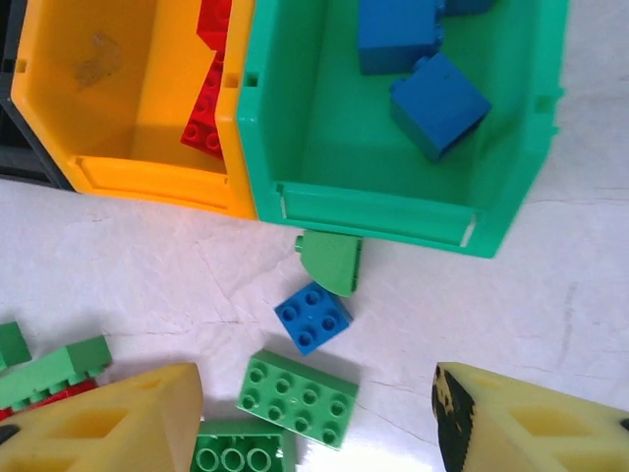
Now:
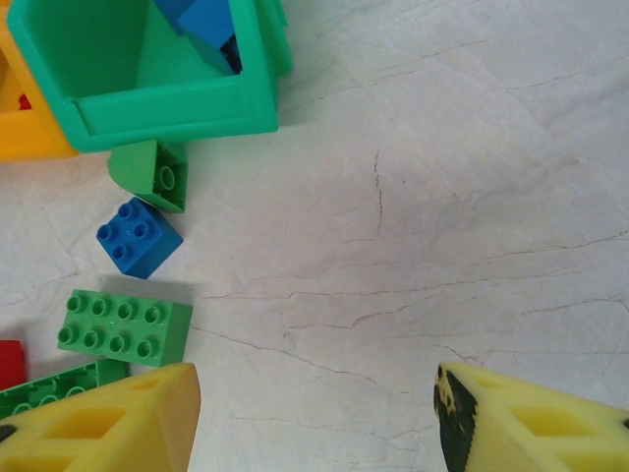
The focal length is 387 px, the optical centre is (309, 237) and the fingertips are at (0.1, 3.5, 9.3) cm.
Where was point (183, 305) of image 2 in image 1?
[350, 383]
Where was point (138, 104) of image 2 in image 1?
[349, 205]
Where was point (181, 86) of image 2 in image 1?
[406, 201]
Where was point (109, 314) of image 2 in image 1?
[291, 392]
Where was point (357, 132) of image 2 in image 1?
[557, 254]
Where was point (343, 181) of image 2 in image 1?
[532, 304]
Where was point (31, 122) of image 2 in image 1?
[223, 189]
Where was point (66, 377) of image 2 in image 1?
[249, 437]
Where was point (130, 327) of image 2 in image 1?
[313, 411]
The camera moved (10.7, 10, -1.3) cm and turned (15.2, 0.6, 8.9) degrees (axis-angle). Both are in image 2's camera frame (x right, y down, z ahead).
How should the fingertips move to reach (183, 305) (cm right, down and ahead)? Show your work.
In image 1: (350, 383)
Lens distortion: small
With the camera's turn undone = (350, 383) rotated by (-15.2, -0.6, -8.9) degrees = (386, 506)
Parallax in x = 386 - 183 = 203 px
Pixels from centre = 386 - 309 = 77 px
Depth = (focal length * move right - pixels from centre * move ahead) / parallax = (387 * 10.7 - 77 * (-1.3)) / 203 = (4140.9 - (-100.1)) / 203 = 4241 / 203 = 20.9 cm
Right of the camera = (x - centre x) * depth / focal length = (183 - 309) * 20.9 / 387 = -6.8 cm
Down from the camera = (y - centre y) * depth / focal length = (305 - 237) * 20.9 / 387 = 3.7 cm
Offset = (right, down, depth) - fingertips = (-6.8, 3.7, 20.9) - (0.1, 3.5, 9.3) = (-6.9, 0.2, 11.6) cm
Between the fingers? no
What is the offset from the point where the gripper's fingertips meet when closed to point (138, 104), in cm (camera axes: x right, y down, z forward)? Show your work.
In image 1: (349, 205)
Lens distortion: small
With the camera's turn undone = (349, 205) rotated by (-15.2, -0.6, -8.9) degrees = (348, 302)
Parallax in x = 348 - 138 = 210 px
Pixels from centre = 348 - 309 = 39 px
Depth = (focal length * move right - pixels from centre * move ahead) / parallax = (387 * 10.7 - 39 * (-1.3)) / 210 = (4140.9 - (-50.7)) / 210 = 4191.6 / 210 = 20.0 cm
Right of the camera ~ -9.0 cm
Down from the camera ~ -6.9 cm
Offset = (right, down, depth) - fingertips = (-9.0, -6.9, 20.0) - (0.1, 3.5, 9.3) = (-9.1, -10.4, 10.7) cm
Between the fingers? no
